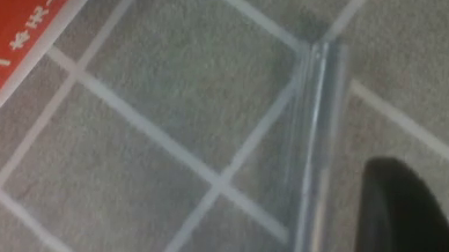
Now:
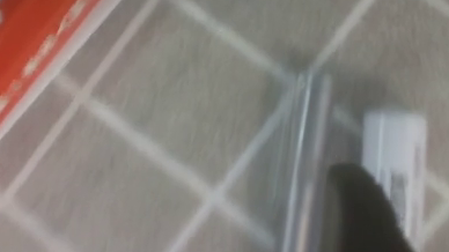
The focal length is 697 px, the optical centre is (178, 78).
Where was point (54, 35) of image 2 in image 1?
[46, 3]
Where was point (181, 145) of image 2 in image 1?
[184, 122]
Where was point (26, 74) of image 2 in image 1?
[15, 47]
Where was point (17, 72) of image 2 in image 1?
[6, 45]
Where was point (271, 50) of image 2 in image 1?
[282, 16]
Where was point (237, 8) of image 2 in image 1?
out of view
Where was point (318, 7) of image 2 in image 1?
out of view
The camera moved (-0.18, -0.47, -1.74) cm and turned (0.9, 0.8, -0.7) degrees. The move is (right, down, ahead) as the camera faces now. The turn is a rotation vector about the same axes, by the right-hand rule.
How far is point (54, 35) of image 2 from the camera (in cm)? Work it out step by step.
In image 1: (46, 3)
Lens distortion: small
Without the rotation = (46, 3) rotated by (-0.9, -0.8, 0.7) degrees = (37, 12)
Disparity in y = 12 - 35 = -23 px
Pixels from centre = 12 - 78 = -66 px
Depth = (focal length × move down - pixels from centre × move ahead) / disparity = (697 × (-0.47) - (-66) × (-1.74)) / (-23) = (-327.59 - 114.84) / (-23) = -442.43 / (-23) = 19.2 cm
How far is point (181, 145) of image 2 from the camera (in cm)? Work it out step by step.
In image 1: (184, 122)
Lens distortion: small
Without the rotation = (184, 122) rotated by (-0.9, -0.8, 0.7) degrees = (174, 133)
Disparity in y = 133 - 145 = -12 px
Pixels from centre = 133 - 78 = 55 px
Depth = (focal length × move down - pixels from centre × move ahead) / disparity = (697 × (-0.47) - 55 × (-1.74)) / (-12) = (-327.59 - (-95.7)) / (-12) = -231.89 / (-12) = 19.3 cm
